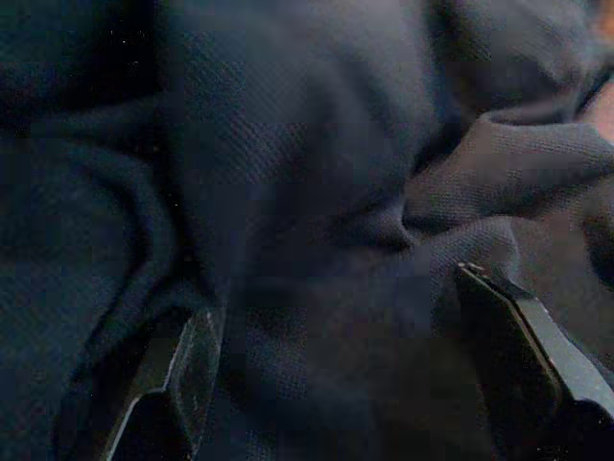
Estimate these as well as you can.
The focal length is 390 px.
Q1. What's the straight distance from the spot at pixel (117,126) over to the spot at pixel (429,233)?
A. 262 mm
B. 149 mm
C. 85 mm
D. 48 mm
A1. C

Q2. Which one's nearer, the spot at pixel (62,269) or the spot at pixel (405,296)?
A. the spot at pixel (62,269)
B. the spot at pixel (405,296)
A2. A

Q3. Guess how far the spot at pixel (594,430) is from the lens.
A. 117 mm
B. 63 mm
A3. B

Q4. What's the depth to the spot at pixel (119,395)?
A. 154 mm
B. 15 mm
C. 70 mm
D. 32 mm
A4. C

